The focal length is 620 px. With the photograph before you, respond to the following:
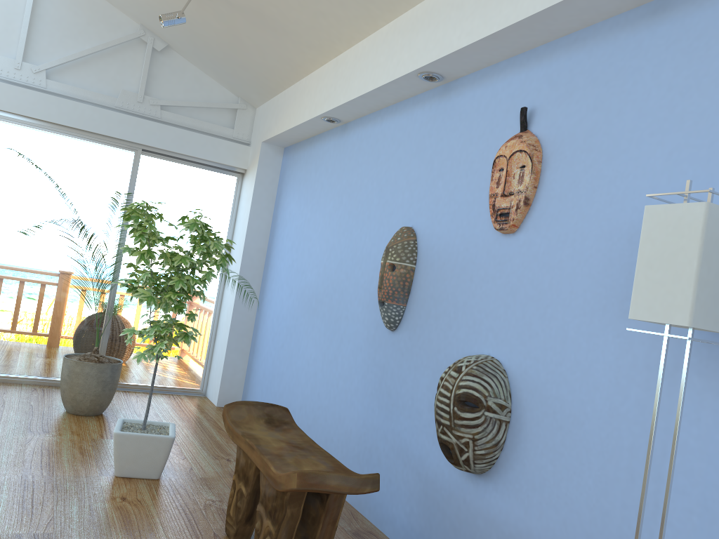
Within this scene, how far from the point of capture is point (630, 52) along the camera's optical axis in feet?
6.84

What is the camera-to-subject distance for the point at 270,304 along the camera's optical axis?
16.1 ft

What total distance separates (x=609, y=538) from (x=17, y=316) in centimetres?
443

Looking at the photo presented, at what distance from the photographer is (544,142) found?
239cm

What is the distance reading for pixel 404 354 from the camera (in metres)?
3.04

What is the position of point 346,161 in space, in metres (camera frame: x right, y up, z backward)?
(-0.08, 0.70, -4.04)

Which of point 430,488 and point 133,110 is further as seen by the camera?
point 133,110

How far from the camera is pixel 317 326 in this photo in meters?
4.02

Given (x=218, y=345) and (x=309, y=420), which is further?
(x=218, y=345)

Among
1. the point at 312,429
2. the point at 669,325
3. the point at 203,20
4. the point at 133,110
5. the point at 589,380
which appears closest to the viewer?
the point at 669,325

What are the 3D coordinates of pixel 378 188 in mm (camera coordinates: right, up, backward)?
(107, 465, -3573)

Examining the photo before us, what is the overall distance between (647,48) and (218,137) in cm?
401

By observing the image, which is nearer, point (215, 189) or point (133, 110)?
point (133, 110)

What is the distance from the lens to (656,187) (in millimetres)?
1906

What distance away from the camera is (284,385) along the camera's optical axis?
171 inches

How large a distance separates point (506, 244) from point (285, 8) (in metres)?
2.17

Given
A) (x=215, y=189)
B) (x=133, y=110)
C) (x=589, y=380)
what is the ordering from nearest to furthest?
(x=589, y=380) → (x=133, y=110) → (x=215, y=189)

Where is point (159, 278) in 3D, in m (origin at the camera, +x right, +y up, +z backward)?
(-1.02, -0.04, -3.17)

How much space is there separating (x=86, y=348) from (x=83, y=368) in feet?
3.19

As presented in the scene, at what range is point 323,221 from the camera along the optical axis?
13.8ft

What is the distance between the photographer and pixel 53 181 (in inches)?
176

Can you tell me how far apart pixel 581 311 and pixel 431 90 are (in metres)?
1.59

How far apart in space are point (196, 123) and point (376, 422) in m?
3.24
